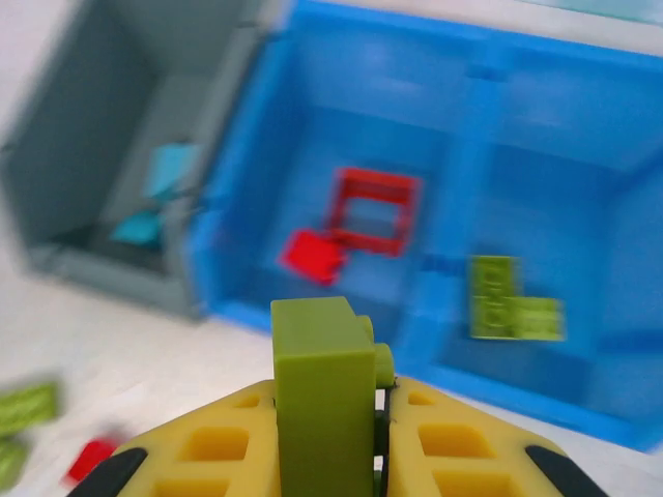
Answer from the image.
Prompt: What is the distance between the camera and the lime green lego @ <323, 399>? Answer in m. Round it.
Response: 0.08 m

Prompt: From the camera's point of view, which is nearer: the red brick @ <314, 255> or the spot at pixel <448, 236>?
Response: the spot at pixel <448, 236>

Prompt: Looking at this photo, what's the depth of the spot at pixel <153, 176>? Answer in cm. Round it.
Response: 35 cm

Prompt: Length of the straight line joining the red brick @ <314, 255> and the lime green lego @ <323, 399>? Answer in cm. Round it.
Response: 24 cm

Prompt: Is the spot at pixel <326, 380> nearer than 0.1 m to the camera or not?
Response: yes

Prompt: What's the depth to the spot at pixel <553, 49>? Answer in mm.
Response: 265 mm

